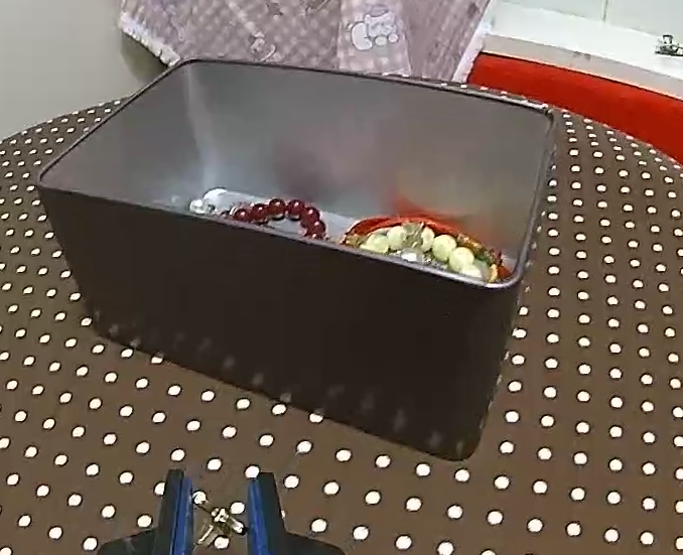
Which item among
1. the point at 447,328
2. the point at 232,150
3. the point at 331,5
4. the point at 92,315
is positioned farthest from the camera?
the point at 331,5

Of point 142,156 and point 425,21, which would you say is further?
point 425,21

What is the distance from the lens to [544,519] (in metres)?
0.158

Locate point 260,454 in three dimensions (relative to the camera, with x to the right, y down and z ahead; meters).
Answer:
(-0.023, 0.051, 0.175)

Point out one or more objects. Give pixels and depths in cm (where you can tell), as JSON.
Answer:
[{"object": "small metal earring", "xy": [218, 519]}, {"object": "dark open box", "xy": [299, 306], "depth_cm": 15.5}, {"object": "red bead bracelet", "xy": [282, 214]}, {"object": "white box", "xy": [594, 48], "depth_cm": 124.1}, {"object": "pale bead bracelet", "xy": [430, 246]}]

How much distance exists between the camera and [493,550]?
15.2 centimetres

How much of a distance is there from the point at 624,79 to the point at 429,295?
1297 mm

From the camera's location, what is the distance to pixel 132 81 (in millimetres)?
1082

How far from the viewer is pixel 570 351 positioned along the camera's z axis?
0.667 feet

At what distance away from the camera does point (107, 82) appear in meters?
1.021

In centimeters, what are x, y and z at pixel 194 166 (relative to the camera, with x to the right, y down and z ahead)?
(-5.9, -4.6, 24.9)

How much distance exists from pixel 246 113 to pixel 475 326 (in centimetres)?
13.8

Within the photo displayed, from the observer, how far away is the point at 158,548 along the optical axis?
83mm

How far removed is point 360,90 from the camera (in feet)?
0.691

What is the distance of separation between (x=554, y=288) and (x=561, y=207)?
0.171 feet

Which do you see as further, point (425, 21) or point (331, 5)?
point (425, 21)

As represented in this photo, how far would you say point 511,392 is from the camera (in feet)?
0.626

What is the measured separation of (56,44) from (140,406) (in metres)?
0.900
